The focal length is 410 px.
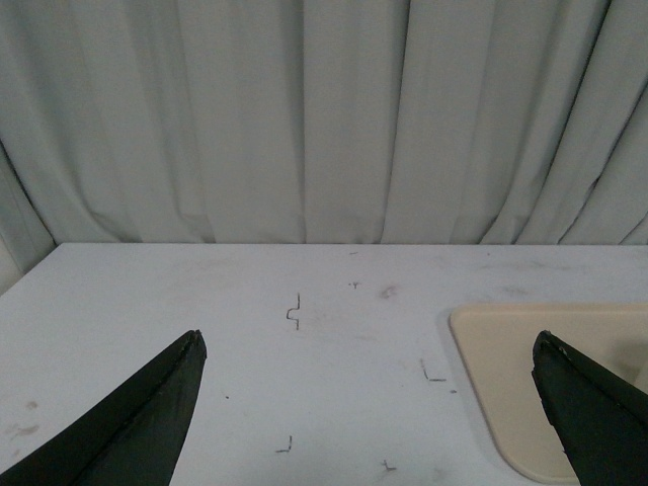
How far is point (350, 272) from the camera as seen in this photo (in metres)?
0.571

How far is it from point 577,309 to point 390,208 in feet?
0.889

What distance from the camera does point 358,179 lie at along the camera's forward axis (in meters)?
0.556

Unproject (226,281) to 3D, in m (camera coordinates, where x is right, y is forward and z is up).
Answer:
(-0.133, 0.553, -0.045)

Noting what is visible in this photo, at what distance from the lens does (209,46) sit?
45.7 centimetres

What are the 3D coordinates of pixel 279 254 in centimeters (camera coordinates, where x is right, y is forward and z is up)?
(-6.6, 61.5, -0.9)

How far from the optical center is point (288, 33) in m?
0.459

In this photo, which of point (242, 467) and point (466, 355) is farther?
point (466, 355)

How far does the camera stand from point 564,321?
482mm

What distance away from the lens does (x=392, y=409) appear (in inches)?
14.88

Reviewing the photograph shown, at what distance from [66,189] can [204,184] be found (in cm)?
19.7

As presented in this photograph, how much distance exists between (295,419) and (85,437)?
1.079 feet

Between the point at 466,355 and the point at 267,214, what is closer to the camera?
the point at 466,355

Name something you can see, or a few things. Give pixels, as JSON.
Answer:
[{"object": "plate", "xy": [506, 354]}]

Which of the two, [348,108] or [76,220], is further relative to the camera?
[76,220]

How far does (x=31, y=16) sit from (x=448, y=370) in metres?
0.597

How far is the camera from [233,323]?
48.2cm

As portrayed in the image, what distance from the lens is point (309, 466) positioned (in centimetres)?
33.0
